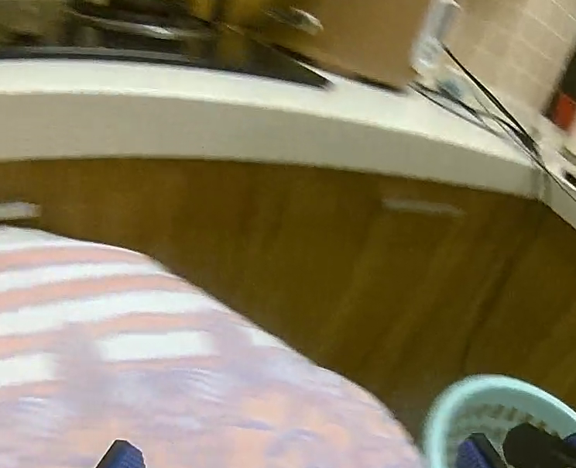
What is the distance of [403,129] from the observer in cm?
46.3

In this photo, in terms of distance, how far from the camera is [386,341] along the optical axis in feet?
2.382

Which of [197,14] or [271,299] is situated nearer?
[271,299]

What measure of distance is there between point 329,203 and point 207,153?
0.162m

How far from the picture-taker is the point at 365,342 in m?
0.700

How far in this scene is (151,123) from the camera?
333mm

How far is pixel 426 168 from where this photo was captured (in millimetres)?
509

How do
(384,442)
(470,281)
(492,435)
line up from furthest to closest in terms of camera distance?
(470,281), (492,435), (384,442)

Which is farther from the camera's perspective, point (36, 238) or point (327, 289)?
point (327, 289)

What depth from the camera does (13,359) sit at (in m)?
0.223

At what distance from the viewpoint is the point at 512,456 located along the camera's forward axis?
0.522 feet

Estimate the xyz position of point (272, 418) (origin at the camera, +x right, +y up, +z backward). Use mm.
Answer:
(-9, -102, -251)

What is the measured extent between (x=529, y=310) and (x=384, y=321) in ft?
0.789

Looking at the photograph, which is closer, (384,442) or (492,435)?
(384,442)

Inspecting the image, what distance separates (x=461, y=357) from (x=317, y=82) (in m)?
0.556

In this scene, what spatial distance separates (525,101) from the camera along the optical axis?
1.147 meters

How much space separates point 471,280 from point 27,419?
68.4cm

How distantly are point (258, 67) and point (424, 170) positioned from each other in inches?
8.20

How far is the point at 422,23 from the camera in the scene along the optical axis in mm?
583

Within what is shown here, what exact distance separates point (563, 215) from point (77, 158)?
2.044 ft

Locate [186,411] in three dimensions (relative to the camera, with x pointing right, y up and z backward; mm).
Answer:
(-54, -92, -235)

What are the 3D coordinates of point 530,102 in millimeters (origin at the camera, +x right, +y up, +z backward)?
(655, 388, -1164)

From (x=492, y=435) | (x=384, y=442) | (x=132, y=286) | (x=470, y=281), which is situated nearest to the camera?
(x=384, y=442)
